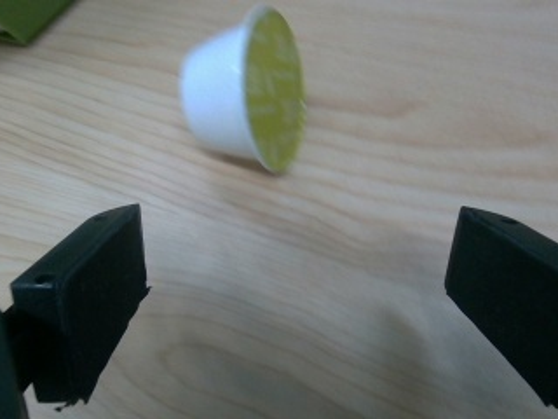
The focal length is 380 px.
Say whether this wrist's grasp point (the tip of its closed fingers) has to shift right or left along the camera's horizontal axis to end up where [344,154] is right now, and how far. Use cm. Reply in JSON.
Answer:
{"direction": "right", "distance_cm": 2.3}

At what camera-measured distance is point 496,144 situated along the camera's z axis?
6.06 inches

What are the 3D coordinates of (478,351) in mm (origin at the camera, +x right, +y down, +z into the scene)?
(57, 40, 110)

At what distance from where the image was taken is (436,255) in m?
0.127

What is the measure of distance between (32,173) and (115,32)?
95 mm

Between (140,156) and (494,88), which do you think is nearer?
(140,156)

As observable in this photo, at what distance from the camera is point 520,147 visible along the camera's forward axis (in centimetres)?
15.3

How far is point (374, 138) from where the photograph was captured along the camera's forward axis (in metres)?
0.154

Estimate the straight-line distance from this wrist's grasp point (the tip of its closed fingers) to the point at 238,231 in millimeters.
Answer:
24

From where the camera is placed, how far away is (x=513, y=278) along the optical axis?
78mm

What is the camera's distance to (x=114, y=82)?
0.172 meters

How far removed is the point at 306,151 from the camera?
0.493 ft

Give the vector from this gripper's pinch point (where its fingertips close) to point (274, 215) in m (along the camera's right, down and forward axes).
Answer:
(-0.004, -0.004, 0.021)

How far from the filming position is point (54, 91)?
0.550 ft

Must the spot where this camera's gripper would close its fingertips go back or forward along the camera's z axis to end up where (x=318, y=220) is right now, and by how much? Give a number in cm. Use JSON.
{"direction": "forward", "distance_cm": 2.0}

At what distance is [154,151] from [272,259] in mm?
67

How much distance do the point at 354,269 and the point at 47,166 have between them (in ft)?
0.403

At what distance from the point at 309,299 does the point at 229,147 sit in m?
0.055

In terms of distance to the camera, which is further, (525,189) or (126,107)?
(126,107)

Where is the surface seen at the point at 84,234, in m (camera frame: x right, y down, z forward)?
(-0.039, 0.005, 0.074)

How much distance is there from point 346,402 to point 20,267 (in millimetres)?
110

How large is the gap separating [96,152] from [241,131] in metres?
0.071

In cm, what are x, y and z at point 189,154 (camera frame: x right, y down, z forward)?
(-3.6, -2.2, 14.9)

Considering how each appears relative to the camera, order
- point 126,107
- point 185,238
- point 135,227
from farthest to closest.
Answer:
point 126,107, point 185,238, point 135,227

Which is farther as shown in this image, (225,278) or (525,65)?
(525,65)

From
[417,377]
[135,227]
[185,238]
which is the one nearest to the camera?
[135,227]

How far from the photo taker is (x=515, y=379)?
10.7cm
